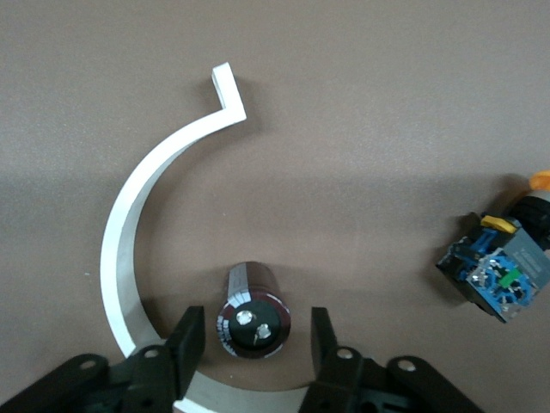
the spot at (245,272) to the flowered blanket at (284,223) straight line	No flowered blanket in this image
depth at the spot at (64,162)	16 cm
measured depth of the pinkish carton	Can't see any pinkish carton
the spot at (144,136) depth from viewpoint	17 cm
